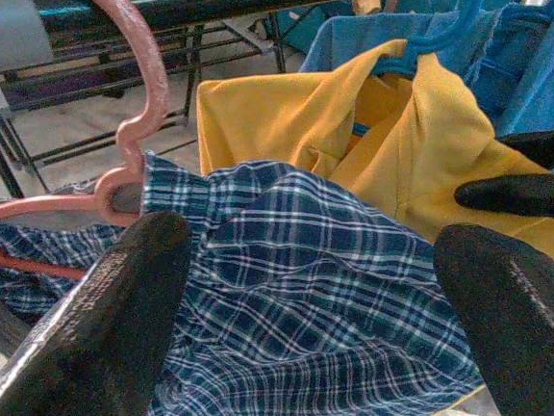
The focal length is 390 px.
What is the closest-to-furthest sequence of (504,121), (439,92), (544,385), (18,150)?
1. (544,385)
2. (439,92)
3. (504,121)
4. (18,150)

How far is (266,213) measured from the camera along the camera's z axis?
13.9cm

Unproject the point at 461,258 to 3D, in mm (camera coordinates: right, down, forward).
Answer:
(43, 12, 88)

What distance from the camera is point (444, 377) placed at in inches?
7.24

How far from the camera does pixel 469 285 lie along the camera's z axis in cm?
8.3

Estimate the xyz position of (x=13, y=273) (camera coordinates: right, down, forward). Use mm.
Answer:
(-135, 33, 200)

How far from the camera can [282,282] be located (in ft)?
0.541

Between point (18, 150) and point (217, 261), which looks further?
point (18, 150)

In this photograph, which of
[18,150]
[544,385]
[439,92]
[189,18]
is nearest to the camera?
[544,385]

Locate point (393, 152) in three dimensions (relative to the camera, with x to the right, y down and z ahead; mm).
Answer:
(75, -36, 246)

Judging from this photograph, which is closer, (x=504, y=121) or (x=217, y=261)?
(x=217, y=261)

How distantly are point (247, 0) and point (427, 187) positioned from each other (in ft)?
0.562

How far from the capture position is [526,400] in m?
0.065

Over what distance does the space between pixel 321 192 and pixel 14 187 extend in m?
0.710

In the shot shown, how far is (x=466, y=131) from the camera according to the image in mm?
236

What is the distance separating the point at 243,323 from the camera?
0.180 metres

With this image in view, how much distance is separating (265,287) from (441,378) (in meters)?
0.102

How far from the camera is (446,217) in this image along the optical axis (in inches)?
10.02

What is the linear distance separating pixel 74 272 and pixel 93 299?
0.463 ft

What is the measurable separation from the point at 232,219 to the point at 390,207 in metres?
0.152

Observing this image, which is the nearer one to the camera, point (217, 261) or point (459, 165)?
point (217, 261)

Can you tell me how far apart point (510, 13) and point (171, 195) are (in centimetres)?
40.7

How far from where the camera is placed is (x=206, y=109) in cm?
31.3
